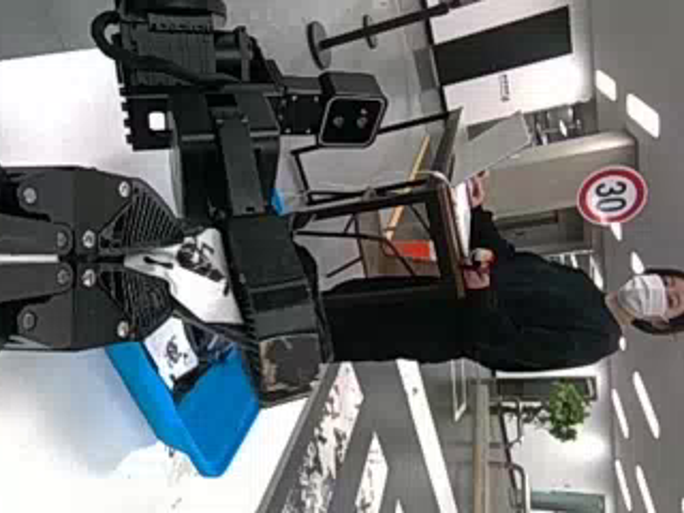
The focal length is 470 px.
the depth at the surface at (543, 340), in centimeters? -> About 130.4 cm from the camera.
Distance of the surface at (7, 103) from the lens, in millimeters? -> About 369 mm.
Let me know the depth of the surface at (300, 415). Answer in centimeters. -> Its depth is about 76.6 cm.
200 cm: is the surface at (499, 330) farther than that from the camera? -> No.
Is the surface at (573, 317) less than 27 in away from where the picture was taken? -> No.
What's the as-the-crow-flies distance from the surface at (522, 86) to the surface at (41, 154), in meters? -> The distance is about 5.642 m.
